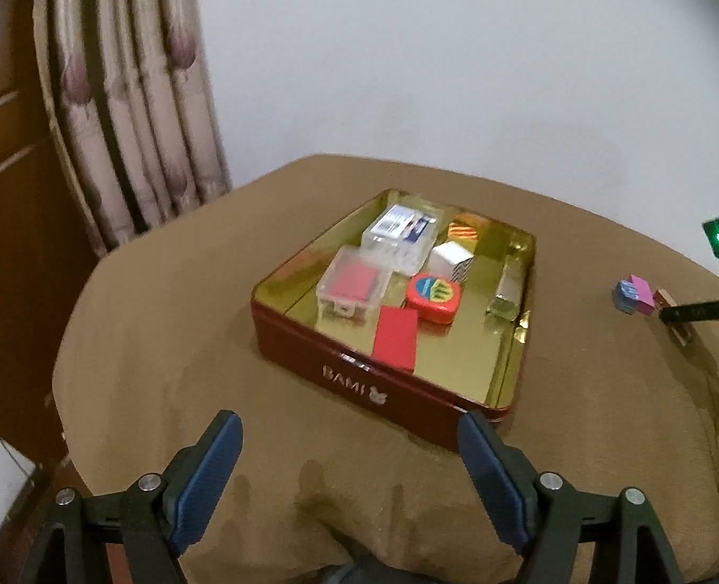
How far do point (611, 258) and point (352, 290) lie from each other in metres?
0.420

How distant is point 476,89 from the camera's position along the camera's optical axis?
486mm

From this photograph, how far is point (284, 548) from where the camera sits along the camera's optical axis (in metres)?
0.138

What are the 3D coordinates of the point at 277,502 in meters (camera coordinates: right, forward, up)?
(-0.046, 0.152, -0.117)

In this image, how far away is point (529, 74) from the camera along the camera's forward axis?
42.1cm

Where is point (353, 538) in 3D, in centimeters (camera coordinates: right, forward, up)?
(-0.3, 14.3, -13.5)

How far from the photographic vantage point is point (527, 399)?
21.0 centimetres

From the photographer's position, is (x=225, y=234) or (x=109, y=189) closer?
(x=225, y=234)

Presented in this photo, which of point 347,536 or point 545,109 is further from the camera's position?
point 545,109

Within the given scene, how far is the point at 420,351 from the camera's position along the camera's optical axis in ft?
0.792

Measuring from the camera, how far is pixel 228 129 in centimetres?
74.7

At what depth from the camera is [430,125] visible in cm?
57.1

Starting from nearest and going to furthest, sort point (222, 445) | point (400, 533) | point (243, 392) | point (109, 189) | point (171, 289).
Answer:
point (222, 445)
point (400, 533)
point (243, 392)
point (171, 289)
point (109, 189)

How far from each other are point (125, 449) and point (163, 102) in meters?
0.773

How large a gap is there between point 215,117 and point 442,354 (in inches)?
33.54

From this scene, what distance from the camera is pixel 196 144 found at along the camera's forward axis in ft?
2.338

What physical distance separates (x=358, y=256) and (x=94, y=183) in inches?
25.47

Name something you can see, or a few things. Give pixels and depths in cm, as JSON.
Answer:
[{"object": "red round tin", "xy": [431, 294], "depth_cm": 26.3}, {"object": "red block", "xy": [395, 337], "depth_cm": 22.6}, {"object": "curtain", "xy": [140, 116], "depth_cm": 56.1}, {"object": "red tin tray", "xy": [353, 386], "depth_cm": 18.8}]
